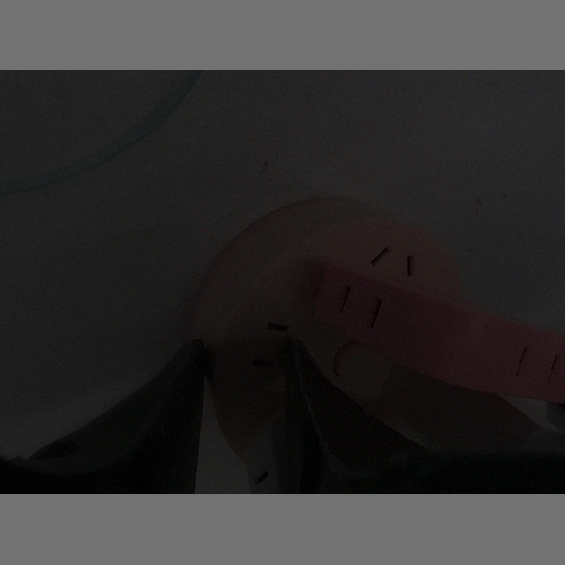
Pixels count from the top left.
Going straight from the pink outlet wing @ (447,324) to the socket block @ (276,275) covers 5.7 centimetres.
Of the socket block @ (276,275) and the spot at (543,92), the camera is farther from the spot at (543,92).
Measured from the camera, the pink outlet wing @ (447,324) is 10.1 centimetres away.
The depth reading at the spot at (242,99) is 14.3 centimetres.
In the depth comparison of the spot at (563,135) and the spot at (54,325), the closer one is the spot at (54,325).
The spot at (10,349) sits 14.2 centimetres from the camera.
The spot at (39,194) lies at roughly 12.9 centimetres from the camera.
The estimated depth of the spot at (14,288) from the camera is 13.6 centimetres.
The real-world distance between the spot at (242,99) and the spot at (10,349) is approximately 10.3 centimetres.
